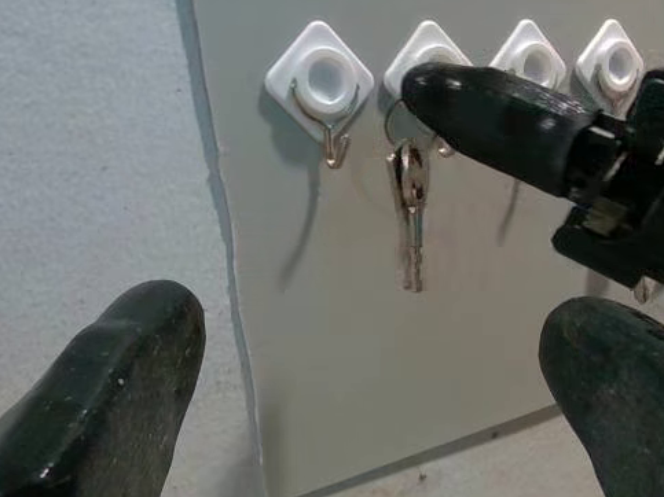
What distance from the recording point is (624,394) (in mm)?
76

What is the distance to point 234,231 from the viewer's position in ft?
0.814

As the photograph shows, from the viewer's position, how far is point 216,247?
0.813ft

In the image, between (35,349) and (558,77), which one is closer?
(35,349)

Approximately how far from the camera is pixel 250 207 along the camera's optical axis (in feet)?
0.816

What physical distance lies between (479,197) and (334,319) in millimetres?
101

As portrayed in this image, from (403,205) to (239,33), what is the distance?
10.9 centimetres

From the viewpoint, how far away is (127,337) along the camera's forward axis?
2.92 inches

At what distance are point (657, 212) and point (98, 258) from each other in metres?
0.202

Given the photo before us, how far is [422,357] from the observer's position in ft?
0.985

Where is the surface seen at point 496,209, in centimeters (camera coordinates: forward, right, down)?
(30.3, 8.9, -2.1)

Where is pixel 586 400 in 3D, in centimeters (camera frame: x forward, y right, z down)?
(8.6, 4.0, 2.4)

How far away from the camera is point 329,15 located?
0.249 metres

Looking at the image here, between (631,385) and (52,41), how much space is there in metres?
0.224

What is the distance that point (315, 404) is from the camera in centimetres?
27.9

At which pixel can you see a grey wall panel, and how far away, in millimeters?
[439, 353], 305 millimeters

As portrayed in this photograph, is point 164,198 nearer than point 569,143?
No

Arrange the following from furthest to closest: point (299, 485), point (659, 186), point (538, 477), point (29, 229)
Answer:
point (538, 477)
point (299, 485)
point (29, 229)
point (659, 186)
